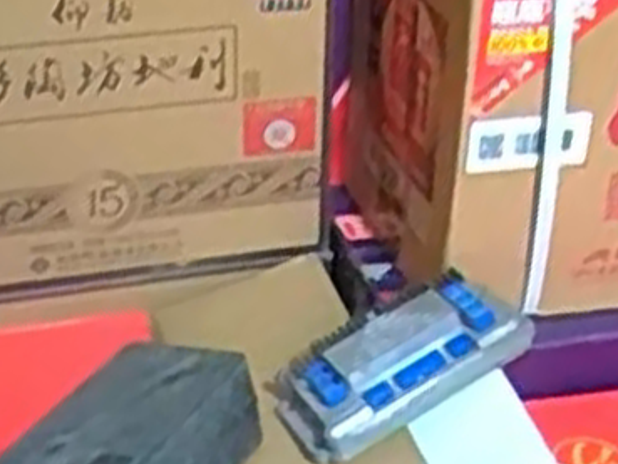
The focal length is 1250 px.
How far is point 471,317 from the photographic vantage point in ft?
2.857

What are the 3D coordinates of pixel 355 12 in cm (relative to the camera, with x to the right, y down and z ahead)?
(3.7, -17.3, 98.5)

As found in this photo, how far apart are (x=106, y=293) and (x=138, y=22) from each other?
23.3 centimetres

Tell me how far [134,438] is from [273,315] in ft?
0.840

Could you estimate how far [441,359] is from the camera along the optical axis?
34.12 inches

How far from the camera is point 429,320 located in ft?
2.857

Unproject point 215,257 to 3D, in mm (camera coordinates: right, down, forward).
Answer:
(-77, 21, 1028)

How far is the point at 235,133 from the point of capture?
0.980m

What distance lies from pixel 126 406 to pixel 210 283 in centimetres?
23.6

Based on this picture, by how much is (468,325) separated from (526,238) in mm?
83

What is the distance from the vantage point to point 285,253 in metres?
1.048

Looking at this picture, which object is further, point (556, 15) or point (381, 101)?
point (381, 101)

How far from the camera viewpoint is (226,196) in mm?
1009

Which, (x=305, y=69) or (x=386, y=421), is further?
(x=305, y=69)

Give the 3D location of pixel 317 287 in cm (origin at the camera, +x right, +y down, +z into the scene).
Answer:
(0.6, 4.5, 103.0)

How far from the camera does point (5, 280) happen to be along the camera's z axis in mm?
991

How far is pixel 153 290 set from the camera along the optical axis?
1.023 meters

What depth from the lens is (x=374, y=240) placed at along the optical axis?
3.490 feet

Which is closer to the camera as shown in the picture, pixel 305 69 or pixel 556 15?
pixel 556 15

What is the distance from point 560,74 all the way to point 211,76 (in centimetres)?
26.2

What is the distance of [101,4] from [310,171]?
232 mm
